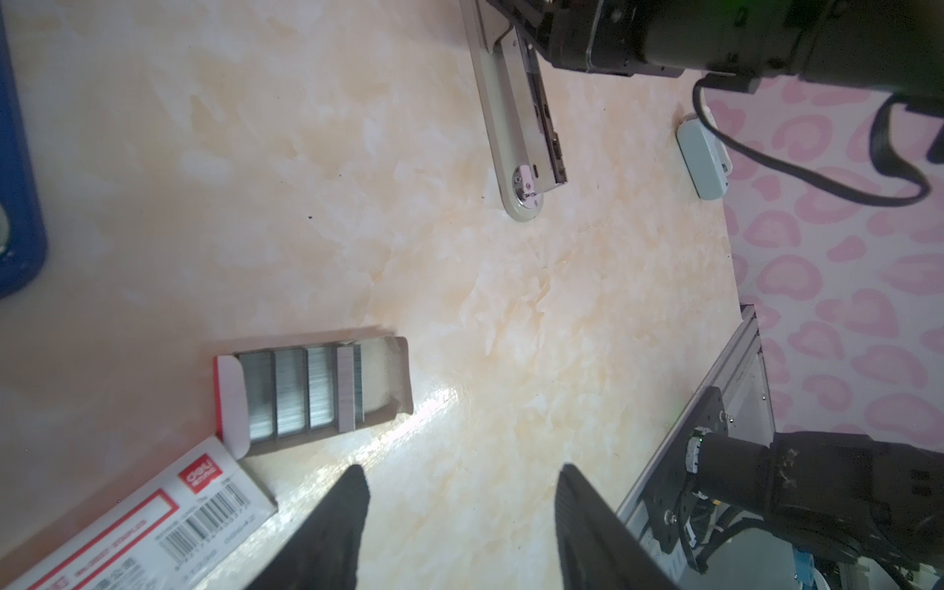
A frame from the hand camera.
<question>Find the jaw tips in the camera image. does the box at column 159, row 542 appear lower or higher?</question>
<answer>lower</answer>
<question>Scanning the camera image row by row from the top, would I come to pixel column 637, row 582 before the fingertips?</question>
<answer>no</answer>
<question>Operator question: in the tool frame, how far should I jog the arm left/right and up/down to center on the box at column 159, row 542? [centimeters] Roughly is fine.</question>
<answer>10 cm to the left; 4 cm down</answer>
